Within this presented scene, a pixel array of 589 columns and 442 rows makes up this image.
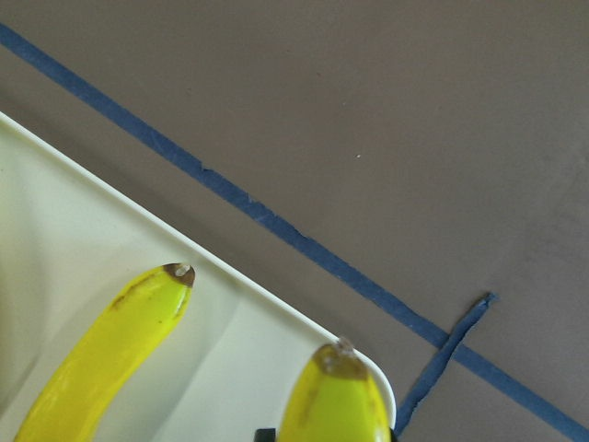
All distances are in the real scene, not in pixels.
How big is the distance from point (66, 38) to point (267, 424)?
0.773ft

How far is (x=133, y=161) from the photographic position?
23.2 centimetres

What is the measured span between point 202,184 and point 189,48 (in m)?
0.075

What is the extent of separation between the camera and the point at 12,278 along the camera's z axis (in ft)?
0.751

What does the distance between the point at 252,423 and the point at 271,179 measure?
5.21 inches

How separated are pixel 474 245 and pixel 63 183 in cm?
22.5

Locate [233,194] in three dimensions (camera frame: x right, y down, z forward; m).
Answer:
(-0.034, -0.016, 0.233)

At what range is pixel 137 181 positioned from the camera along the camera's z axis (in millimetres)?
232

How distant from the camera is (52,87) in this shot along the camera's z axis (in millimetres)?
231

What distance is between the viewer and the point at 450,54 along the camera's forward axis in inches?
9.25

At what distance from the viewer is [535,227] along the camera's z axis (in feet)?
0.773

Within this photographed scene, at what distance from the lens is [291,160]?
0.767 feet

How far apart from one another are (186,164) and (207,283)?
0.065 metres

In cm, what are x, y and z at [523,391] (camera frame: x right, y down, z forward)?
(12.6, 9.3, 23.5)

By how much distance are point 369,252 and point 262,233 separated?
0.195 feet

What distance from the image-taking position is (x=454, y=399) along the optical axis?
23.5 cm

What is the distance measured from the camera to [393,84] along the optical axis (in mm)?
234

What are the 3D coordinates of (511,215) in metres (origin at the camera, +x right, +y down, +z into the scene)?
(0.119, -0.004, 0.235)
